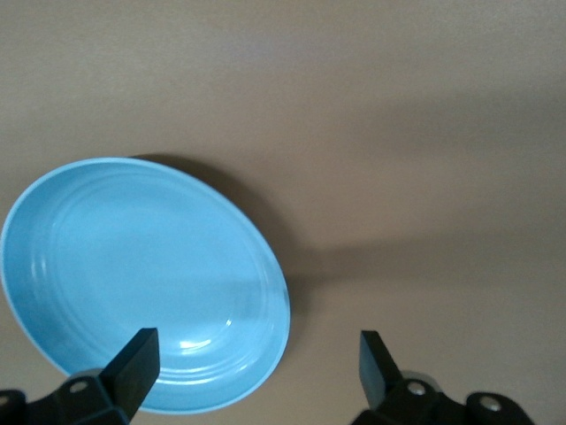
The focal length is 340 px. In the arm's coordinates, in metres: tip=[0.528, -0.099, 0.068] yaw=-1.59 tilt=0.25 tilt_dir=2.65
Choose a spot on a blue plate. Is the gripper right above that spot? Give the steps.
Blue plate: at (132, 275)
Going straight down, the gripper lands at: (276, 281)
Error right in the picture ≈ -0.105 m
Error up in the picture ≈ -0.009 m
Picture right, in the arm's axes = (cos(yaw), sin(yaw)) = (cos(-1.59), sin(-1.59)) = (-0.019, -1.000)
Picture up, in the arm's axes = (-sin(yaw), cos(yaw)) = (1.000, -0.019)
Move = error right × picture right + error up × picture up = -0.105 × (-0.019, -1.000) + (-0.009) × (1.000, -0.019) = (-0.007, 0.105) m
New position = tip + move = (0.528, -0.099) + (-0.007, 0.105) = (0.521, 0.006) m
Length of the move = √((-0.007)² + 0.105²) = 0.105 m
Lined up (within 0.02 m)? 0.105 ≥ 0.02, so no
